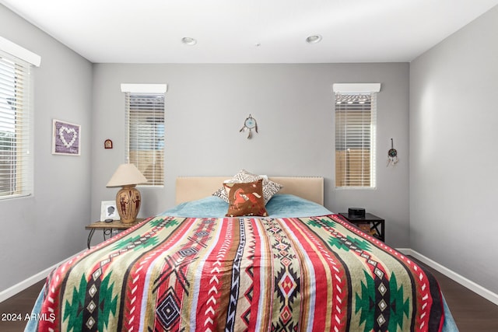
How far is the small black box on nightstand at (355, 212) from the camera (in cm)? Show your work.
Edges: (347, 212), (365, 212)
Physical span ≈ 21.1 cm
Apparent span = 365 - 347 = 18 px
Focal length ≈ 250 px
Distance = focal length * physical span / apparent span = 250 * 21.1 / 18 = 293.1 cm
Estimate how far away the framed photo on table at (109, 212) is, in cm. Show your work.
Edges: (104, 200), (104, 221)
Physical span ≈ 25.2 cm
Apparent span = 221 - 200 = 21 px
Distance = focal length * physical span / apparent span = 250 * 25.2 / 21 = 300.0 cm
